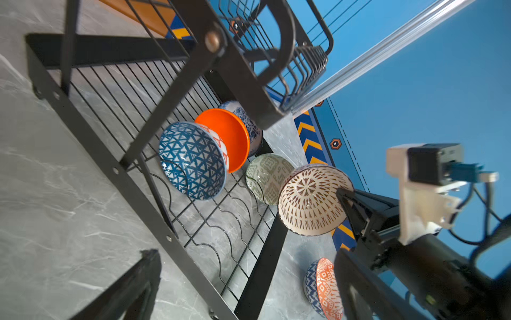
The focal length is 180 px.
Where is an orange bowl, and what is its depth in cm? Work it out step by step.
Position in the image: (221, 120)
Opposite edges: (210, 109), (245, 161)
Size in the image = √((245 − 210)² + (161 − 109)²) = 63 px
Physical size ≈ 10.3 cm
Depth = focal length × physical size ÷ size in the image = 180 × 10.3 ÷ 63 = 29.4 cm
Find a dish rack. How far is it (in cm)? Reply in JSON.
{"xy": [135, 84], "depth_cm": 32.1}
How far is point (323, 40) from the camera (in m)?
0.564
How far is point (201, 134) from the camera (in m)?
0.295
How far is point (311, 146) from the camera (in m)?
0.794
